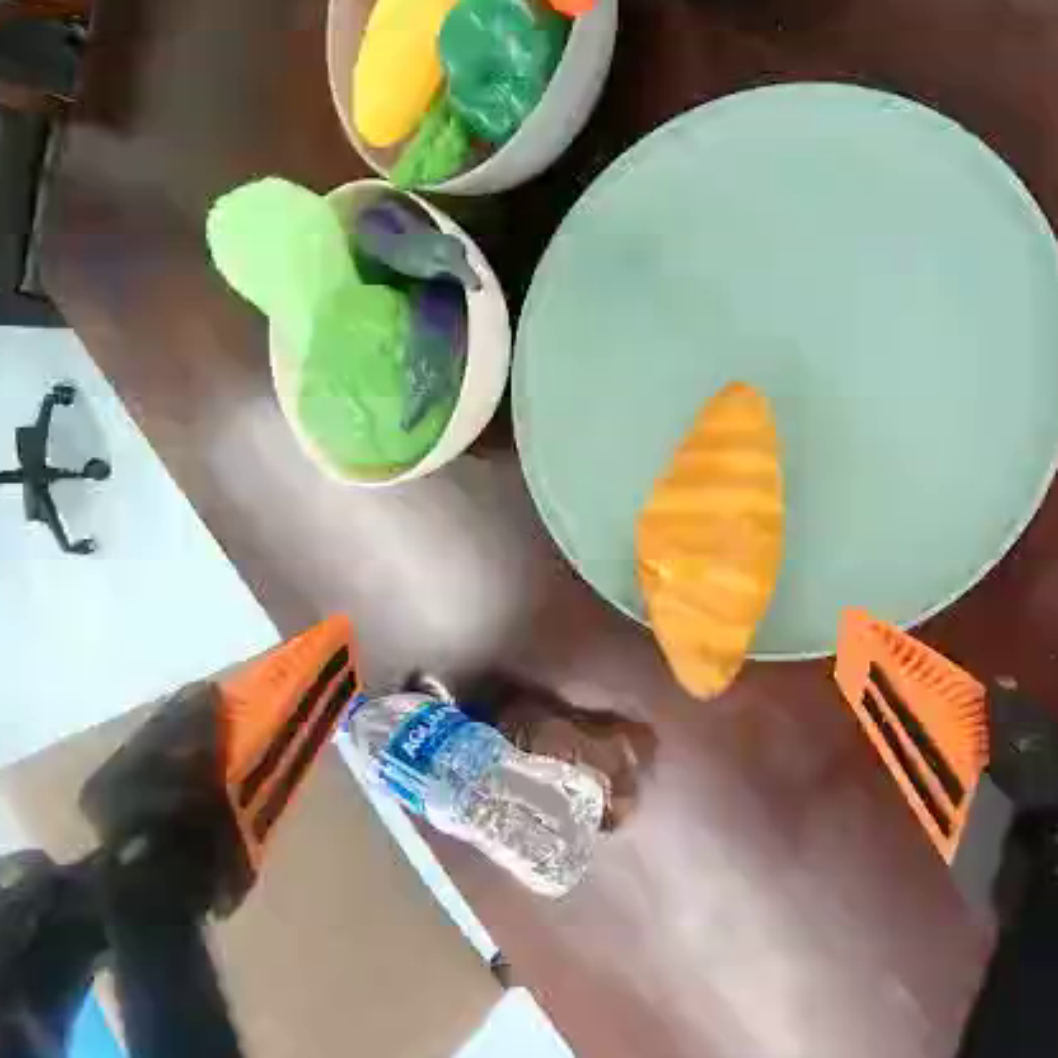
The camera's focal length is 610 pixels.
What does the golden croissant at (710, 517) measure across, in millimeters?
63
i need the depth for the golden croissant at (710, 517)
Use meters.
0.260
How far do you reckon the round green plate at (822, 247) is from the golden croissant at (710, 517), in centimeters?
12.8
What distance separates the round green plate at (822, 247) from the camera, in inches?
10.4
